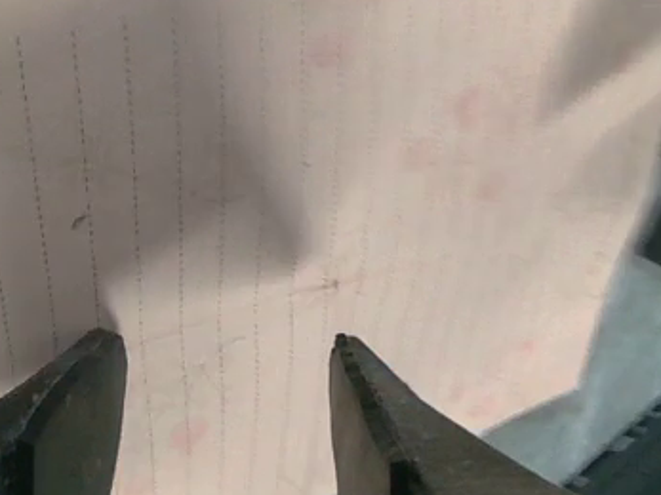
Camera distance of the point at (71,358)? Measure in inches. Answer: 4.8
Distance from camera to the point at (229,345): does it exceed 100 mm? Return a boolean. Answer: True
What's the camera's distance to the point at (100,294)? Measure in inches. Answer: 5.7
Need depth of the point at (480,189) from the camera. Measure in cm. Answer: 19.2
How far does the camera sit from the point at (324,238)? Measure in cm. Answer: 17.0
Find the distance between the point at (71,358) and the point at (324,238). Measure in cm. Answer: 6.4
